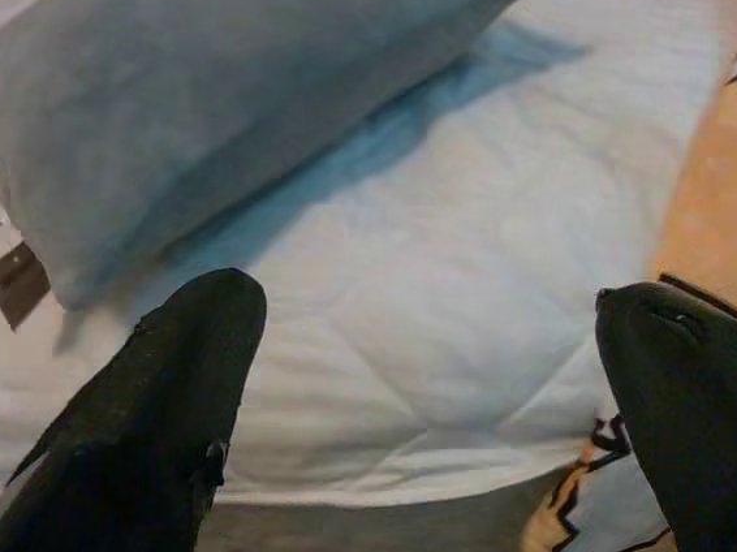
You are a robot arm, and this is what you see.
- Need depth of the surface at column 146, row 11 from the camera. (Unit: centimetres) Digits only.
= 26.7
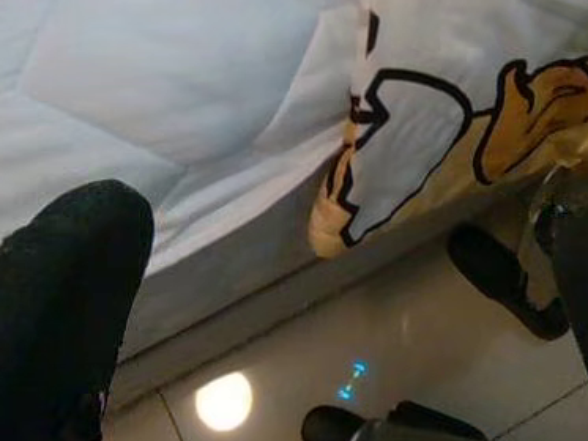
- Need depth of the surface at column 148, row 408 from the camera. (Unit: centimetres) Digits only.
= 76.8
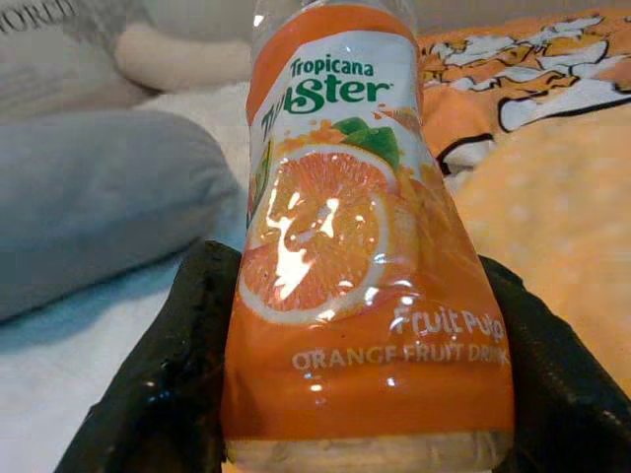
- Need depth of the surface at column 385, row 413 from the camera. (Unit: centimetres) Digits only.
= 5.5
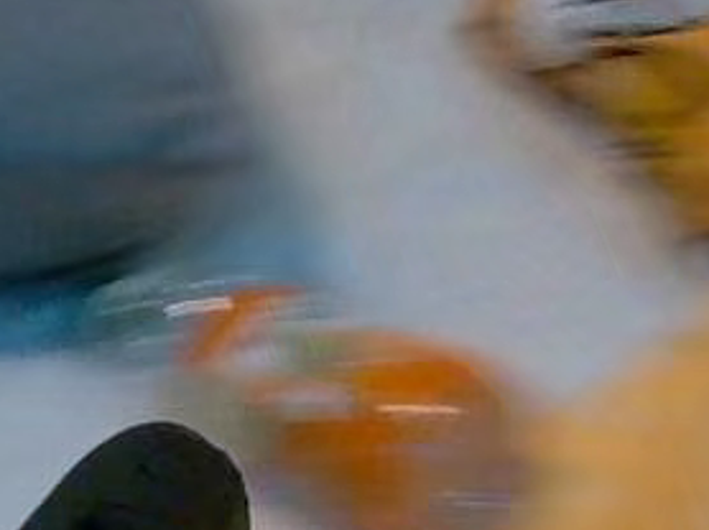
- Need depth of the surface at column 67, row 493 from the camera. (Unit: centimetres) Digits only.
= 8.2
